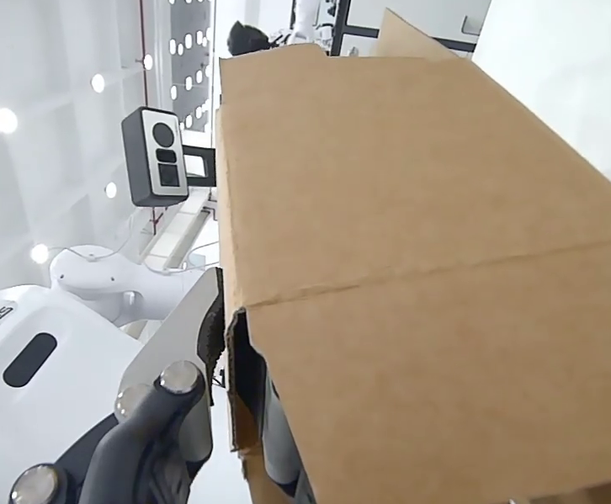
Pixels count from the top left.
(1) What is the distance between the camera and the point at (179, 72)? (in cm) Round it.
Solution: Looks like 736 centimetres.
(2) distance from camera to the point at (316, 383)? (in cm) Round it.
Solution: Roughly 7 centimetres.
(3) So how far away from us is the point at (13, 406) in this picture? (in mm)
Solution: Its depth is about 318 millimetres.
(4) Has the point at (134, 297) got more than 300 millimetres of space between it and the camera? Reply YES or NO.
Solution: YES
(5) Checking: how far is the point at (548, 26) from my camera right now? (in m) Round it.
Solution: About 0.46 metres.
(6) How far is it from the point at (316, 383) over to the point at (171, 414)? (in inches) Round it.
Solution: Around 1 inch.
